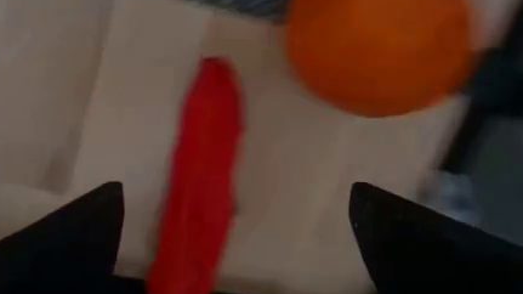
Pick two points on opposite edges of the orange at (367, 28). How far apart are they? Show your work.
Physical size ≈ 6.8 cm
Edges: (287, 36), (471, 20)
Size in pixels = sqrt((471 - 287)^2 + (36 - 20)^2) = 185 px
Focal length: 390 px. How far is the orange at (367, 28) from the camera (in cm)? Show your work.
Distance = focal length * physical size / size in pixels = 390 * 6.8 / 185 = 14.3 cm
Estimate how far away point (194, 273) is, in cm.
19.4
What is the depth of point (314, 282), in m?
0.248
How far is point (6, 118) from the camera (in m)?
0.191
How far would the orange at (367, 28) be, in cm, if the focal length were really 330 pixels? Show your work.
Distance = focal length * physical size / size in pixels = 330 * 6.8 / 185 = 12.1 cm
